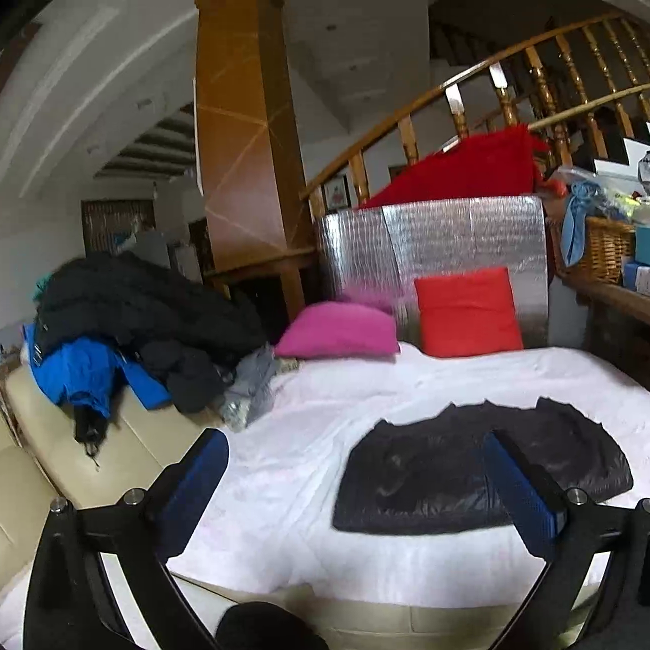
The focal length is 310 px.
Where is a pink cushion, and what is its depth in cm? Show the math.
Location: (339, 329)
Edge pixels: (285, 331), (396, 329)
Apparent size = sqrt((396 - 285)^2 + (331 - 329)^2) = 111 px
Physical size ≈ 36.3 cm
Depth = focal length * physical size / apparent size = 310 * 36.3 / 111 = 101.4 cm
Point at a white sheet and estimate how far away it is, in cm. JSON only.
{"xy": [379, 394], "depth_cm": 85.8}
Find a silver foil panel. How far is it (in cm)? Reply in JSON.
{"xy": [429, 240], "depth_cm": 118.8}
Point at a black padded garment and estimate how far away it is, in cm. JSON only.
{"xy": [433, 474], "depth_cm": 43.8}
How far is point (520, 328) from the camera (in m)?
1.199
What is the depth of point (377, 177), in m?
3.832
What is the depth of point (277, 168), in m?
1.060
